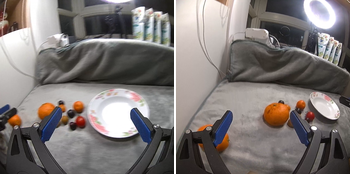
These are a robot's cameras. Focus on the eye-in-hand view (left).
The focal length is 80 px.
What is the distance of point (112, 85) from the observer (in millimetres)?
353

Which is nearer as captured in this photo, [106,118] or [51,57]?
[106,118]

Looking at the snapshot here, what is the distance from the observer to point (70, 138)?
0.20 metres

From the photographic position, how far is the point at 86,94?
1.115ft

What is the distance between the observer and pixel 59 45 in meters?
0.38

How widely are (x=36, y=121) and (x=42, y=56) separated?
13.79 inches

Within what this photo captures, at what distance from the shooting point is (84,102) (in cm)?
30.4

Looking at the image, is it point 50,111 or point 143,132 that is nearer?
point 143,132

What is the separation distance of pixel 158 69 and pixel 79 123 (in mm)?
370

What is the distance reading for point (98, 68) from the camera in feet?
1.11

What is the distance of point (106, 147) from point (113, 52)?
0.31m

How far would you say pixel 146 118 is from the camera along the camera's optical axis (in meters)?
0.07

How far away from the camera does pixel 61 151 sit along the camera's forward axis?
162 millimetres

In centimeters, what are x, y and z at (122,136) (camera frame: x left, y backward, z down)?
(-7.5, -14.8, 11.4)

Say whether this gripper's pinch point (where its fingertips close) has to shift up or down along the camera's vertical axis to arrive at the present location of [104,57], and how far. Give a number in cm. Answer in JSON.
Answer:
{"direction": "up", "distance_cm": 14.8}

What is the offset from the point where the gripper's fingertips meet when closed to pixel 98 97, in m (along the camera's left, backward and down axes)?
(-0.024, -0.144, 0.003)

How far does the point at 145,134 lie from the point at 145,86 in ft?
1.05

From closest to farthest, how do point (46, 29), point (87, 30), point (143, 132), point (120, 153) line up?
point (143, 132) < point (120, 153) < point (46, 29) < point (87, 30)

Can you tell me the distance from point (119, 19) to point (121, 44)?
33.13 inches

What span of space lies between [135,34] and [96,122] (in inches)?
19.53

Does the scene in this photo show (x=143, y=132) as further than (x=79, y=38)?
No

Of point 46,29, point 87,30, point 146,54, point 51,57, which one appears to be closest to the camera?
point 146,54

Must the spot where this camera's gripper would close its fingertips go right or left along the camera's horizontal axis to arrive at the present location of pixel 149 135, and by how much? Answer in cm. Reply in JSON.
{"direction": "right", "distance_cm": 4.3}

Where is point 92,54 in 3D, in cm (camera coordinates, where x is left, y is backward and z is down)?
(-2.2, -31.5, -12.9)

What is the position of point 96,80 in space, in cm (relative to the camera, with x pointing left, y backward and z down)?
(-4.5, -39.1, -2.9)

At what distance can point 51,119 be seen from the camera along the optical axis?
0.08 metres

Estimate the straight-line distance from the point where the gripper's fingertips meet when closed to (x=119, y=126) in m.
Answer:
0.12
